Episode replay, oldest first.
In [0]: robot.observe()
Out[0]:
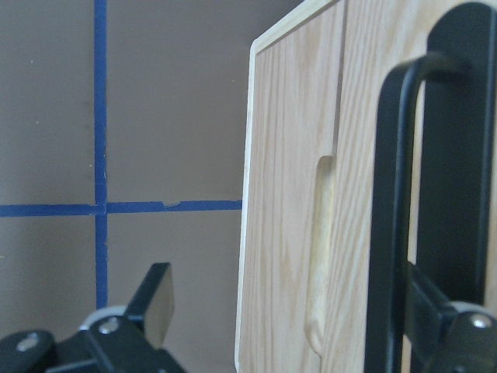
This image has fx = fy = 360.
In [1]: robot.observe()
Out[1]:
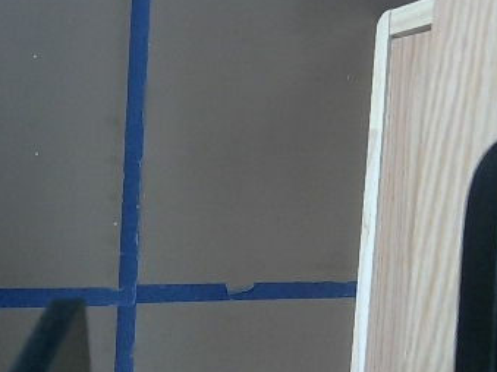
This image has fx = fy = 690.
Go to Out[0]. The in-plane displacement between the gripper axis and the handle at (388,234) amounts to 1.4 inches right and 1.1 inches up.
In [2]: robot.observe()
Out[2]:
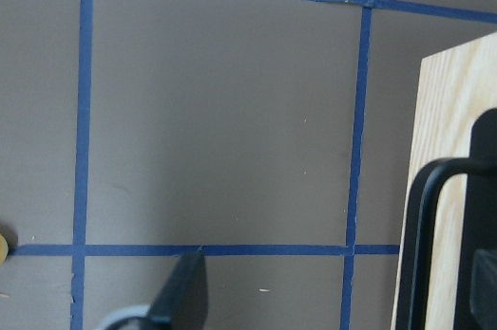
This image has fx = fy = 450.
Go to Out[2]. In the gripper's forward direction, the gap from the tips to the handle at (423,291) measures 0.7 inches.
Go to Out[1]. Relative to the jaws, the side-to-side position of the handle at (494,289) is 1.5 inches right.
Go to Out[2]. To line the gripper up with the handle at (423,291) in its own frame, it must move 0.8 inches down.
